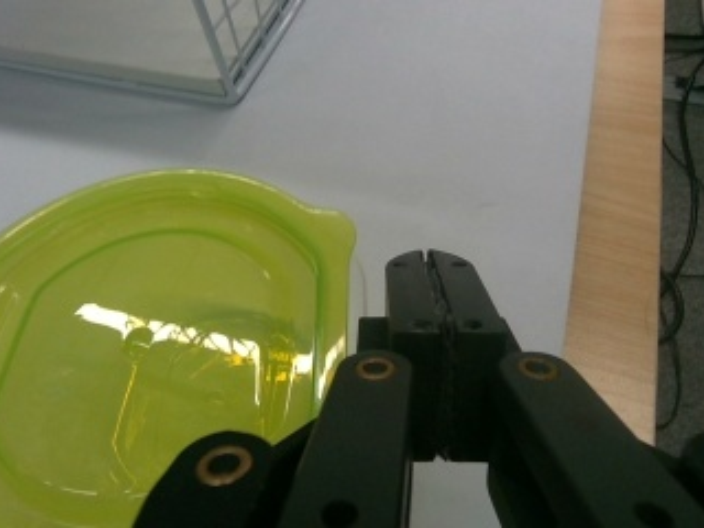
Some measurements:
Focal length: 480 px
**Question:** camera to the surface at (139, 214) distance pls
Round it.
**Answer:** about 0.17 m

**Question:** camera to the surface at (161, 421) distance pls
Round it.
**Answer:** about 0.15 m

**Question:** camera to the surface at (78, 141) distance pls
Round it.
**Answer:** about 0.24 m

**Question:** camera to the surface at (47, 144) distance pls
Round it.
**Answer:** about 0.24 m

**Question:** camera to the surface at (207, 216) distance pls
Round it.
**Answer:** about 0.17 m

